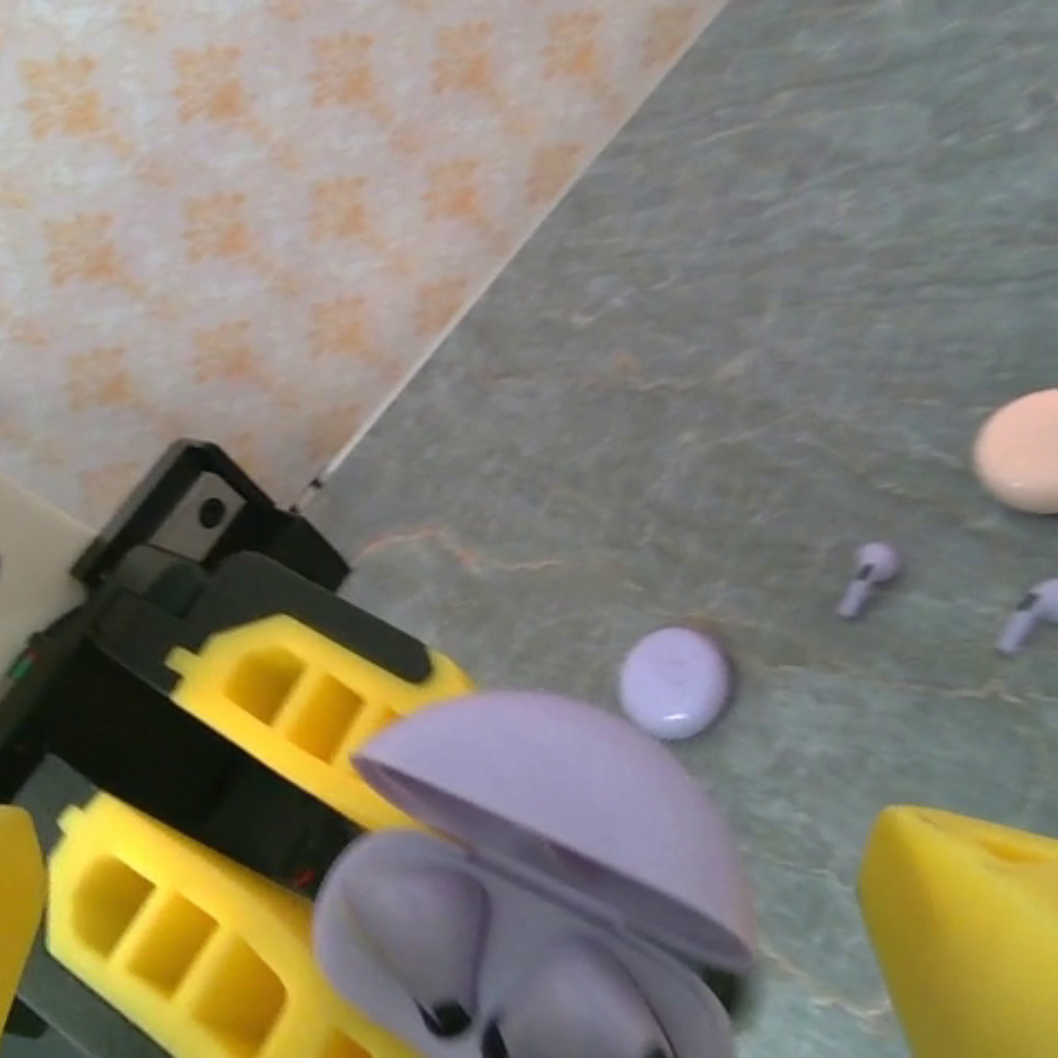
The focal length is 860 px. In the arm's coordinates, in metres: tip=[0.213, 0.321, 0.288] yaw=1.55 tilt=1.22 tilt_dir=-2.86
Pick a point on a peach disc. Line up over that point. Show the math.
Peach disc: pixel (1056, 452)
Spot straight below the gripper: (472, 853)
Gap right in the image ≈ 0.084 m
Gap up in the image ≈ 0.182 m
Image right, in the arm's axes = (cos(yaw), sin(yaw)) = (cos(1.55), sin(1.55)) = (0.021, 1.000)
Image up, in the arm's axes = (-sin(yaw), cos(yaw)) = (-1.000, 0.021)
Move = gap right × image right + gap up × image up = 0.084 × (0.021, 1.000) + 0.182 × (-1.000, 0.021) = (-0.180, 0.088) m
New position = tip + move = (0.213, 0.321) + (-0.180, 0.088) = (0.033, 0.409) m
Length of the move = √((-0.180)² + 0.088²) = 0.200 m
Lined up already (within 0.02 m)? 0.200 ≥ 0.02, so no
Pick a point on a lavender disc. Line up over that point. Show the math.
Lavender disc: pixel (677, 679)
Spot straight below the gripper: (472, 853)
Gap right in the image ≈ -0.078 m (measured parallel to the ground, though from here the point appears right of the landing spot)
Gap up in the image ≈ 0.145 m
Image right, in the arm's axes = (cos(yaw), sin(yaw)) = (cos(1.55), sin(1.55)) = (0.021, 1.000)
Image up, in the arm's axes = (-sin(yaw), cos(yaw)) = (-1.000, 0.021)
Move = gap right × image right + gap up × image up = -0.078 × (0.021, 1.000) + 0.145 × (-1.000, 0.021) = (-0.147, -0.075) m
New position = tip + move = (0.213, 0.321) + (-0.147, -0.075) = (0.066, 0.246) m
Length of the move = √((-0.147)² + (-0.075)²) = 0.165 m
Lined up already (within 0.02 m)? 0.165 ≥ 0.02, so no
